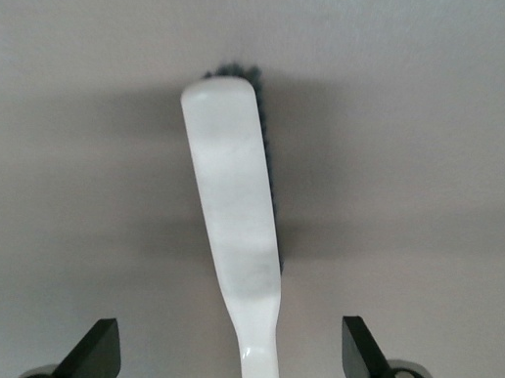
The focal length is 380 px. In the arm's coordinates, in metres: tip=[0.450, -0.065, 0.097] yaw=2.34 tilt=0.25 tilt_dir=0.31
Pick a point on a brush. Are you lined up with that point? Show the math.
Brush: pixel (224, 116)
Spot straight below the gripper: (247, 254)
Gap right in the picture ≈ -0.010 m
Gap up in the picture ≈ 0.080 m
Picture right, in the arm's axes = (cos(yaw), sin(yaw)) = (cos(2.34), sin(2.34)) = (-0.696, 0.718)
Picture up, in the arm's axes = (-sin(yaw), cos(yaw)) = (-0.718, -0.696)
Move = gap right × picture right + gap up × picture up = -0.010 × (-0.696, 0.718) + 0.080 × (-0.718, -0.696) = (-0.050, -0.063) m
Target = tip + move = (0.450, -0.065) + (-0.050, -0.063) = (0.400, -0.128) m
Distance to move = √((-0.050)² + (-0.063)²) = 0.080 m
Lined up (within 0.02 m)? 0.080 ≥ 0.02, so no
